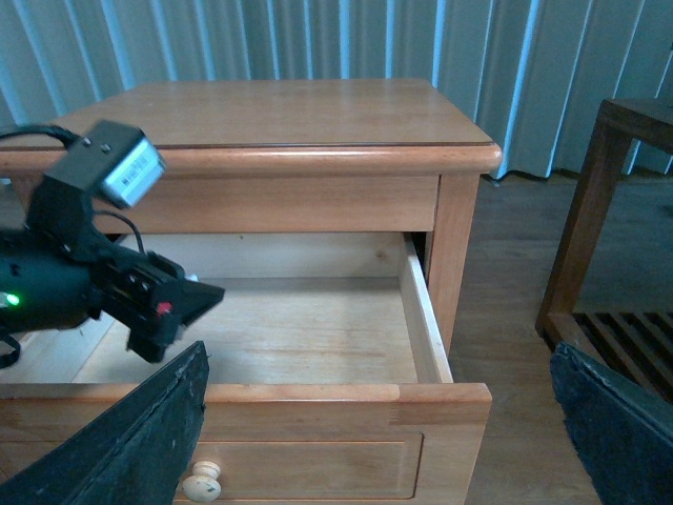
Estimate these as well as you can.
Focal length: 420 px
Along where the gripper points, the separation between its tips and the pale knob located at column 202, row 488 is 8 centimetres.
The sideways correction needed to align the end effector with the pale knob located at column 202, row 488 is 10 centimetres left.
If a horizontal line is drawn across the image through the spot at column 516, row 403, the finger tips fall above it.
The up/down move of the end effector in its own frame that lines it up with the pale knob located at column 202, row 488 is 19 centimetres down.
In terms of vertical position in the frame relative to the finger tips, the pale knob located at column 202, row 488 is further down.
